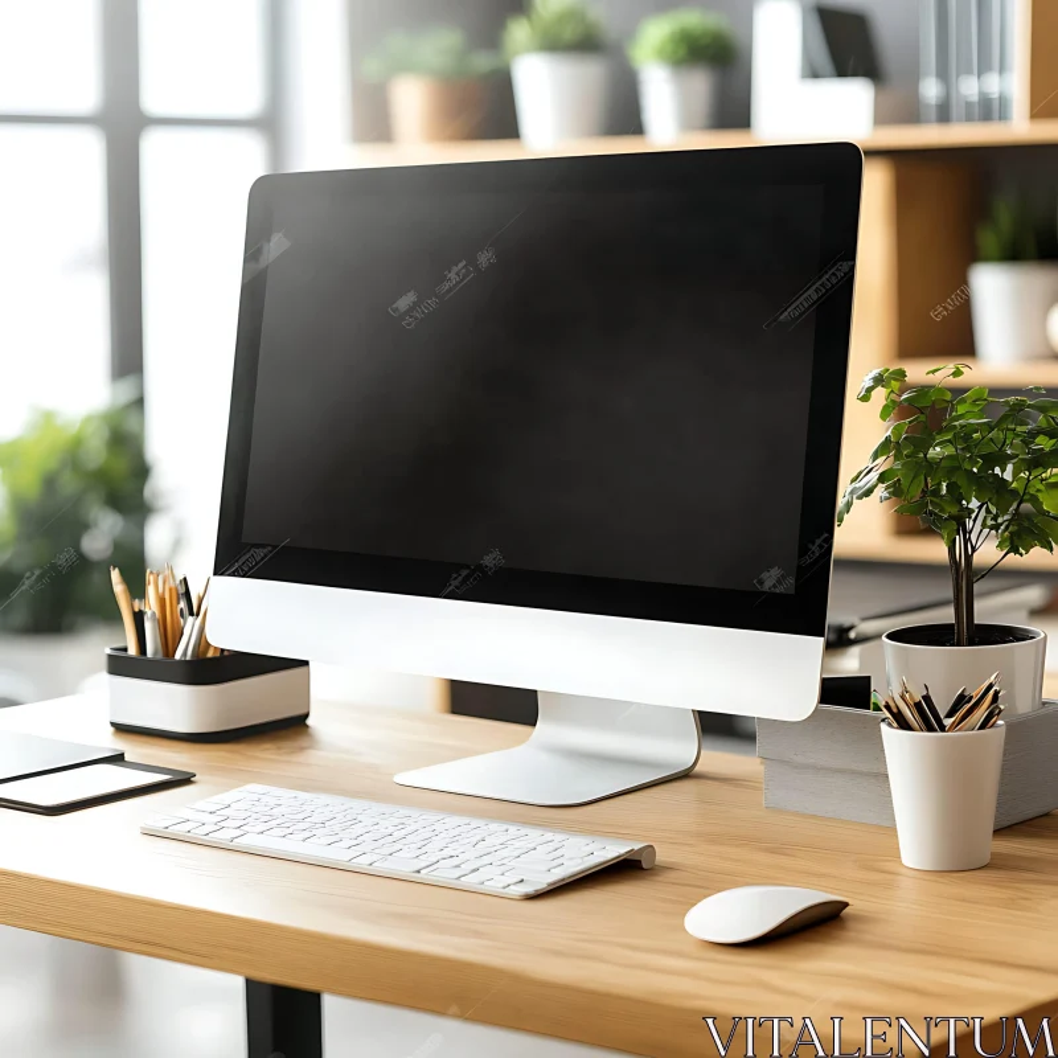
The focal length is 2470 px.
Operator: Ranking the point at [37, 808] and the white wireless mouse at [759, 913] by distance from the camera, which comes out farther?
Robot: The point at [37, 808].
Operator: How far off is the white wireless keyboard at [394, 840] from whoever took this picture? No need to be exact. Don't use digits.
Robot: One hundred forty-four centimetres.
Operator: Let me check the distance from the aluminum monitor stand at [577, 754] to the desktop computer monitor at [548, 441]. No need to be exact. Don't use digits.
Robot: Twenty-two centimetres.
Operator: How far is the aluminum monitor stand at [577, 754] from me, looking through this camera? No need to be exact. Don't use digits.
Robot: One hundred sixty-five centimetres.
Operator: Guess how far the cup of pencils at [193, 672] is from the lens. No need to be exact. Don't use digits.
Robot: One hundred seventy-five centimetres.
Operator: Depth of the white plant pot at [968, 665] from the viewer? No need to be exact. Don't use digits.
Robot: One hundred forty-seven centimetres.
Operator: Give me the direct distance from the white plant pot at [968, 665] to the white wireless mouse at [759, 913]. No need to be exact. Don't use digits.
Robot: Twenty-six centimetres.
